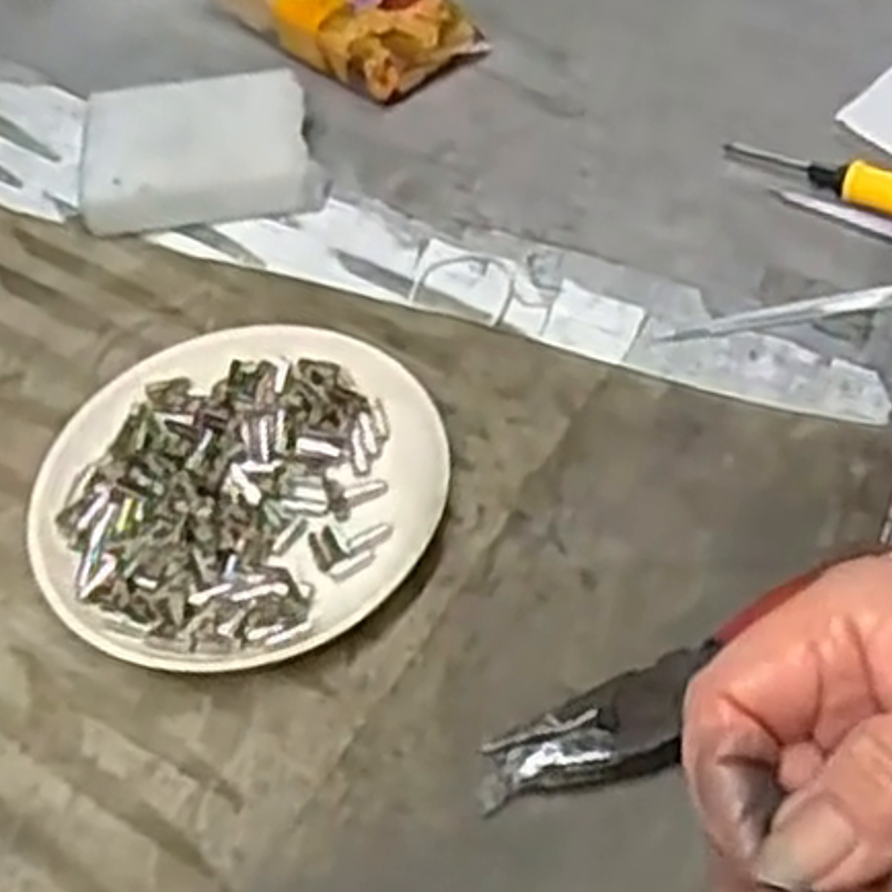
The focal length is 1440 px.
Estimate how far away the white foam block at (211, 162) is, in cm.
53.8
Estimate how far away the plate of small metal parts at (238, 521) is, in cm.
43.8
